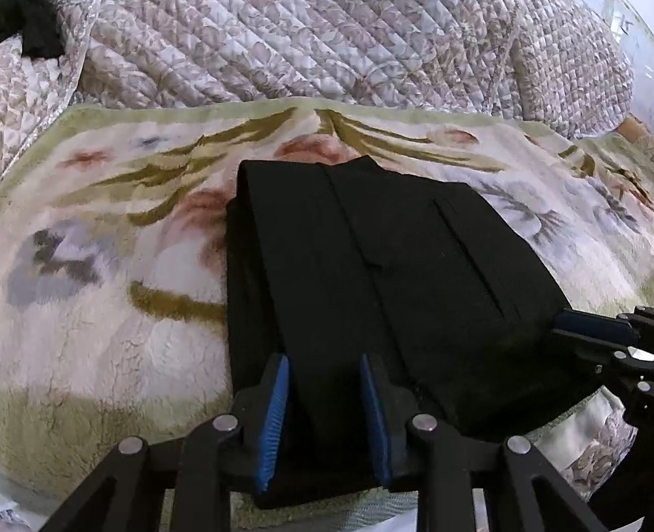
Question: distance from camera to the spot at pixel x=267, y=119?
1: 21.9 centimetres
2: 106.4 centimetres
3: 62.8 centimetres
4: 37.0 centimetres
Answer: 4: 37.0 centimetres

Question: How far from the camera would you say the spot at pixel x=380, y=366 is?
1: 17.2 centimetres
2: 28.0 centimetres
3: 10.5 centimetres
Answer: 3: 10.5 centimetres

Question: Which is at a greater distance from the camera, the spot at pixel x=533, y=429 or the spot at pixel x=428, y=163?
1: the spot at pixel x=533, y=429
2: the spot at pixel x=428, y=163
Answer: 2: the spot at pixel x=428, y=163

